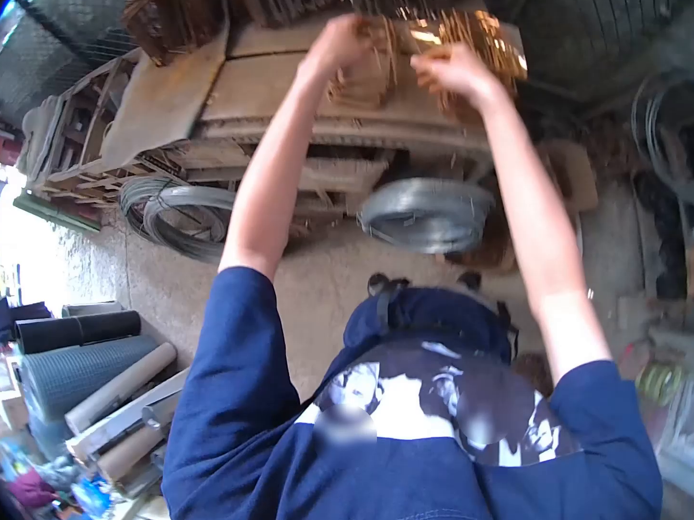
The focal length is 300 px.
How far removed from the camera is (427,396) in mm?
203

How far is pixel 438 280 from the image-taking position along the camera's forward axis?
148.1 centimetres

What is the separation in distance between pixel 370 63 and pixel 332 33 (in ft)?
0.591

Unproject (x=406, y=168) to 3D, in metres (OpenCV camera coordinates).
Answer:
(0.160, -0.252, 0.774)

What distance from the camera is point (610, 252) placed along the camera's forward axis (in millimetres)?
1342

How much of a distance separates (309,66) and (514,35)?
518 mm

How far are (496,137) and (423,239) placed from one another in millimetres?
682

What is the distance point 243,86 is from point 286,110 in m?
0.324

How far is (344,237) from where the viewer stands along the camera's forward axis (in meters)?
1.507

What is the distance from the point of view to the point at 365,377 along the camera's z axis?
9.90 inches

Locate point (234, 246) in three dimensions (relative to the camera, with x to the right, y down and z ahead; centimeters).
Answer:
(-11.6, -1.3, 28.7)

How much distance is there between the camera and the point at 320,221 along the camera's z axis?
1510 mm

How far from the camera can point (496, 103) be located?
25.4 cm

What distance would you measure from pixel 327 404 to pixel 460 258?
4.317 feet

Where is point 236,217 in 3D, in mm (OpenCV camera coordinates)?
(-116, -43, 291)

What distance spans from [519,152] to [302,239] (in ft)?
4.416

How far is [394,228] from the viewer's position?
0.937m

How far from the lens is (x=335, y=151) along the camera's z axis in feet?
2.665
